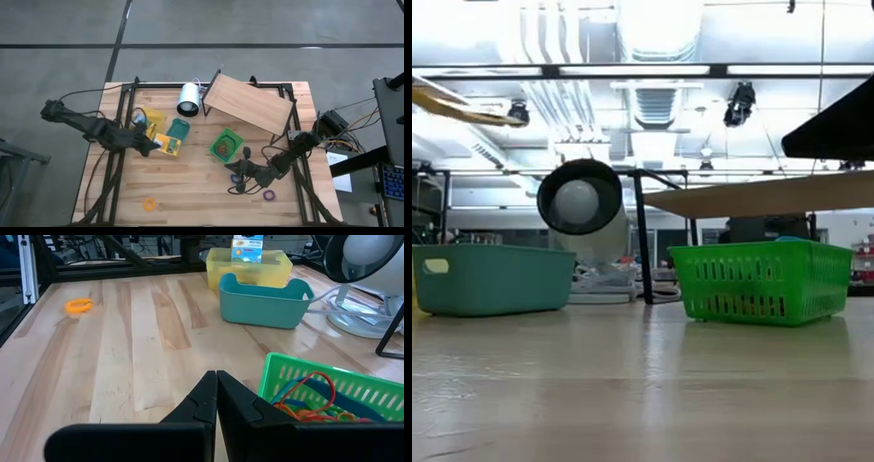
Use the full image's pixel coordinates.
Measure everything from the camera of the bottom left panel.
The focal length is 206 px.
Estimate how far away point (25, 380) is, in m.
0.25
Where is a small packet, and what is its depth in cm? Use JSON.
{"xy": [247, 249], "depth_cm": 49.8}
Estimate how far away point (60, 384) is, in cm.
25.0
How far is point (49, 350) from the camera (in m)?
0.30
